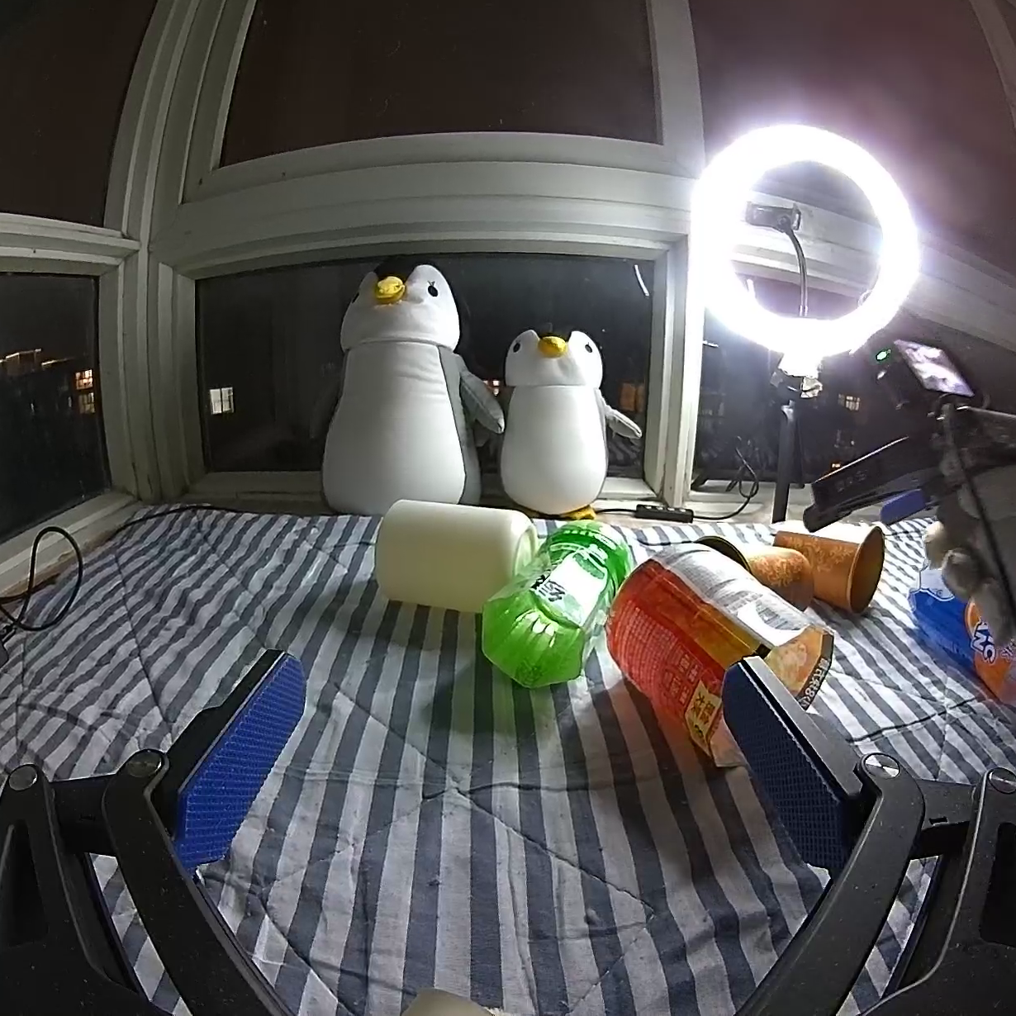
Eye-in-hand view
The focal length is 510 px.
Find the true width of the green bottle at column 537, row 629. 5.4 cm
In this picture, how far from the camera is the green bottle at column 537, row 629? 25.4 cm
